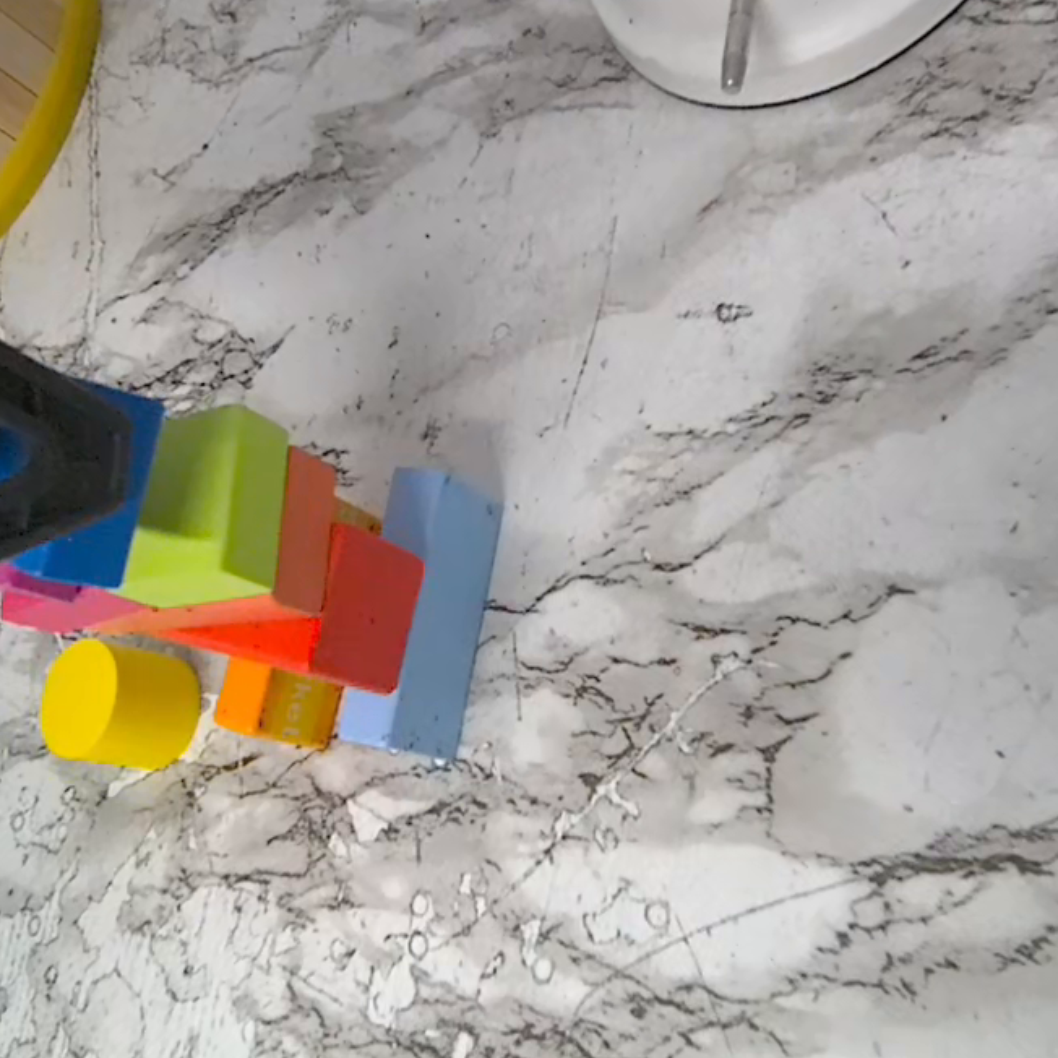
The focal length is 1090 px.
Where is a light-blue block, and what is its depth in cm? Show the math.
Pixel: (443, 520)
Endpoints: (395, 749), (455, 479)
Span in the image = sqrt((455 - 395)**2 + (749 - 479)**2) = 277 px
Physical span ~ 5.9 cm
Depth = focal length * physical span / span in the image = 1090 * 5.9 / 277 = 23.2 cm
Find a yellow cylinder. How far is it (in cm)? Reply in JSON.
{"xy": [119, 709], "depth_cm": 28.1}
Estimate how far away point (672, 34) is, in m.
0.261
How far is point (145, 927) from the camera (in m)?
0.293
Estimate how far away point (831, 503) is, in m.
0.231
